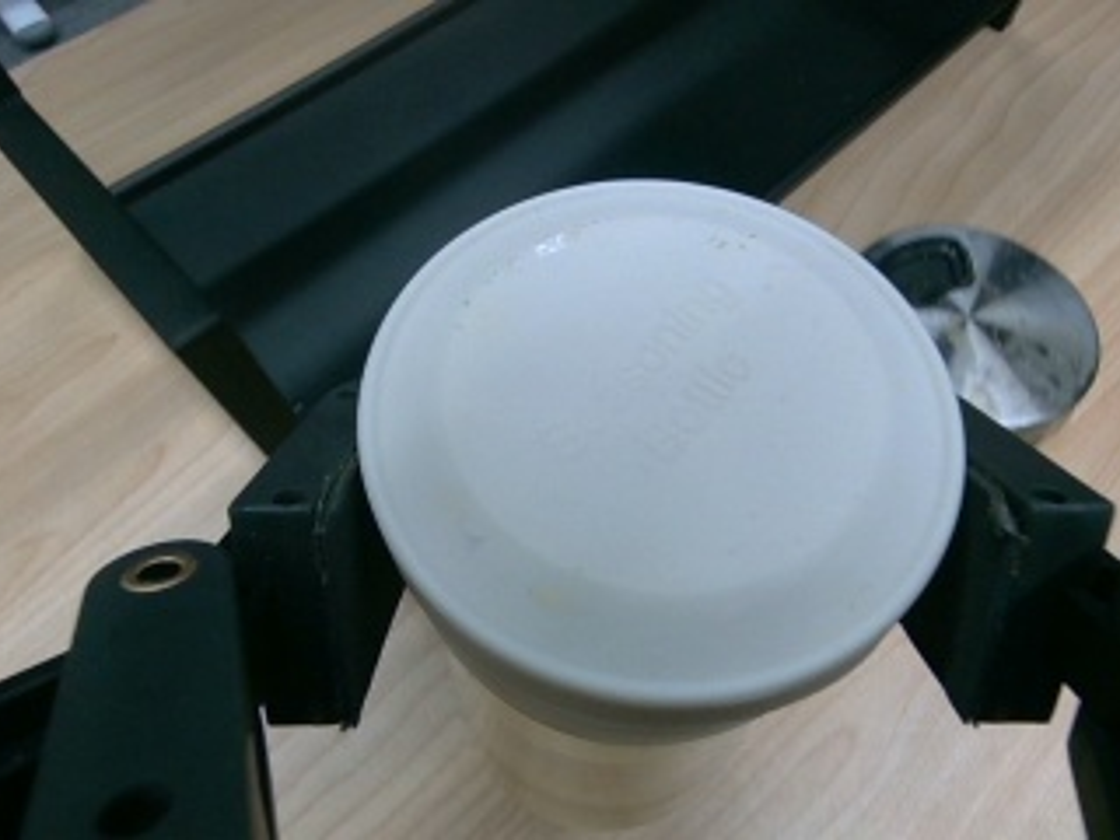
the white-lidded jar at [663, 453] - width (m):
0.063
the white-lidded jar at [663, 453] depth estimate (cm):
7.8
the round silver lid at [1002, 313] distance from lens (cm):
17.2
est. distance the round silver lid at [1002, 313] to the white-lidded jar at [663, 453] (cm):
13.2
